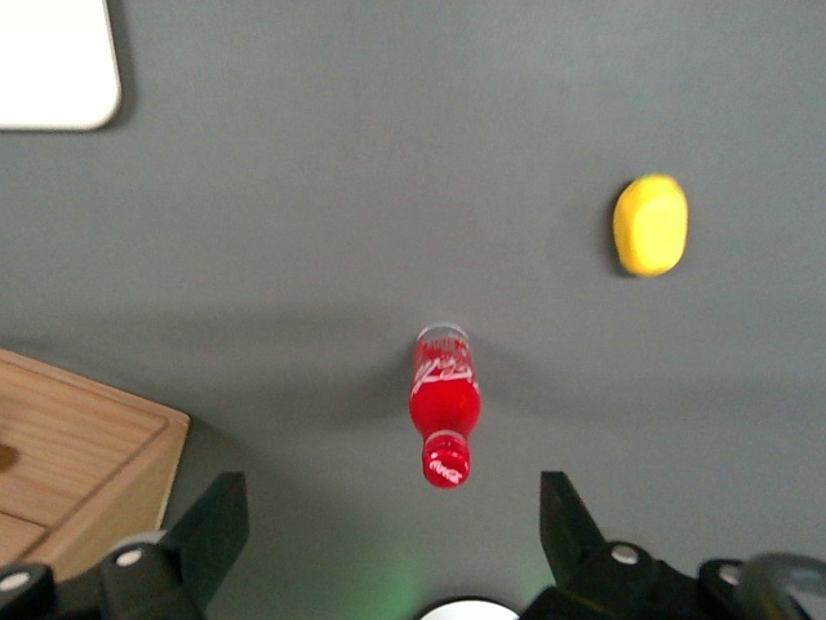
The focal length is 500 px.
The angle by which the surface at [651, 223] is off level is 7 deg.
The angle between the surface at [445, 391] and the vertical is 20 deg.
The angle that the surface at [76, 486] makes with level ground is 90 deg.
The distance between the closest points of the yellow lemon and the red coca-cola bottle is 14.3 cm.
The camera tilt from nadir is 16 deg.
